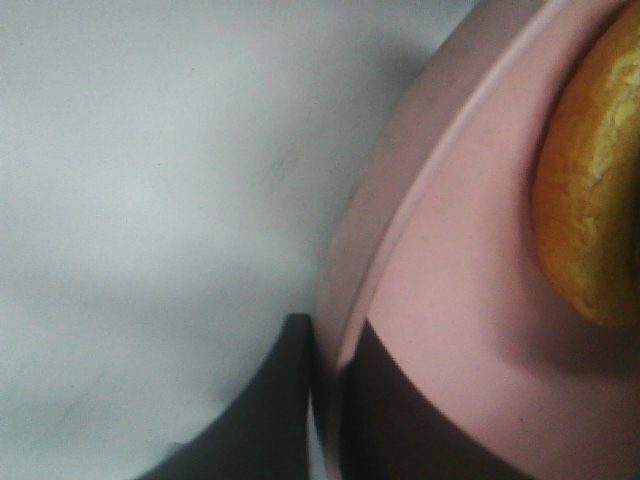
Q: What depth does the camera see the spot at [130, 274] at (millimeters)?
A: The depth is 193 millimeters.
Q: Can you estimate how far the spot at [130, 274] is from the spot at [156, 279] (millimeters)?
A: It's about 10 millimeters.
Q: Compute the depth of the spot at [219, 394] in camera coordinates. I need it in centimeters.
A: Looks like 23.2 centimeters.
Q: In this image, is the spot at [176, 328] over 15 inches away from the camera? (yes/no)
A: no
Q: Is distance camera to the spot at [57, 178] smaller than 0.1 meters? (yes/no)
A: no
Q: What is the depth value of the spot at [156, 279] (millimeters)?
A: Looks like 199 millimeters.
